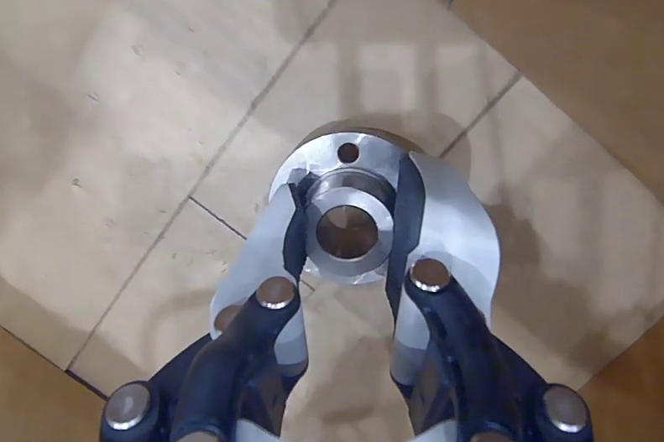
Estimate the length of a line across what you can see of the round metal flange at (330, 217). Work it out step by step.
Actual size ≈ 4.7 cm
Endpoints: (316, 274), (352, 129)
Size in the image = √((352 - 316)² + (274 - 129)²) = 149 px
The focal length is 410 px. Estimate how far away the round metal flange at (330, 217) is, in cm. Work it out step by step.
Distance = focal length · actual size / size in the image = 410 · 4.7 / 149 = 12.9 cm
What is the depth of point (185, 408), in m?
0.064
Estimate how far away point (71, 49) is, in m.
0.141
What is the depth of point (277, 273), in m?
0.094
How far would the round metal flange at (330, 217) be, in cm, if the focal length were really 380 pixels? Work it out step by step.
Distance = focal length · actual size / size in the image = 380 · 4.7 / 149 = 12.0 cm
